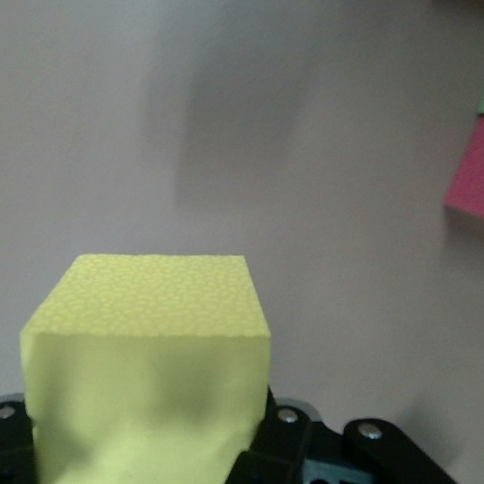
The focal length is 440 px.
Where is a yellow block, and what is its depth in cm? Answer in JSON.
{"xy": [144, 349], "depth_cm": 10.4}
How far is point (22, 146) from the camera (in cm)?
28.5
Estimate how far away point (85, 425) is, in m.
0.11
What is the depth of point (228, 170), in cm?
28.7
